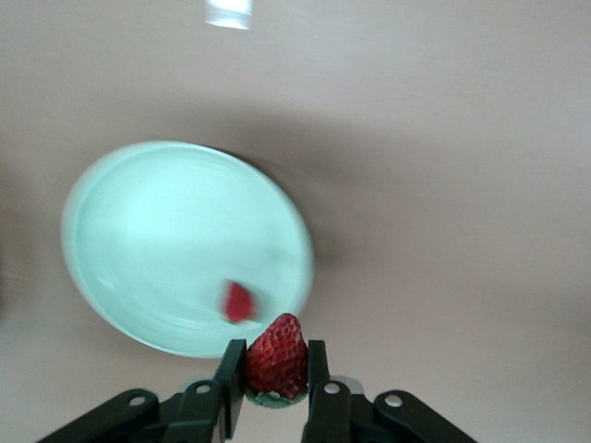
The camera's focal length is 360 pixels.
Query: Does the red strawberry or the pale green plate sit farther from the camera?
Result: pale green plate
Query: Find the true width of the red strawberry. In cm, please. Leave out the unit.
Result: 2.5
